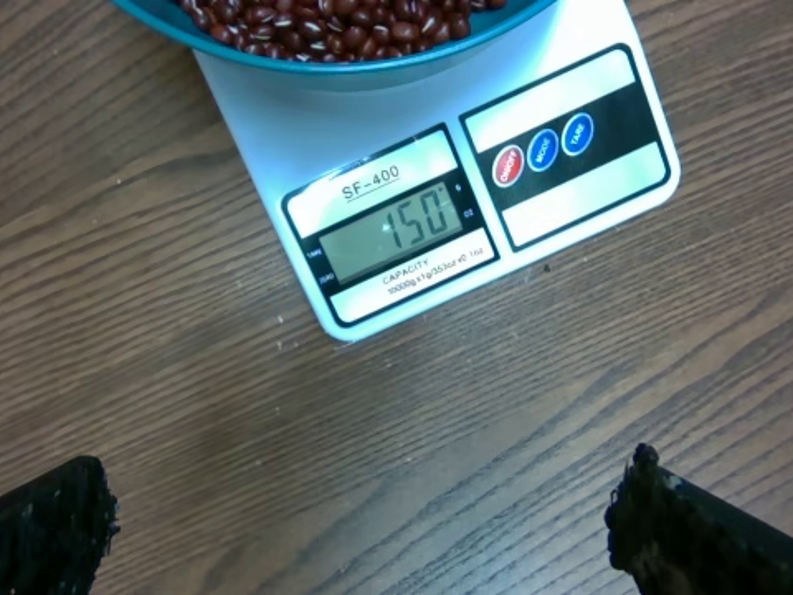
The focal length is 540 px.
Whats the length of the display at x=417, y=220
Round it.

Around 5 cm

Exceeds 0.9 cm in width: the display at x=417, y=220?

Yes

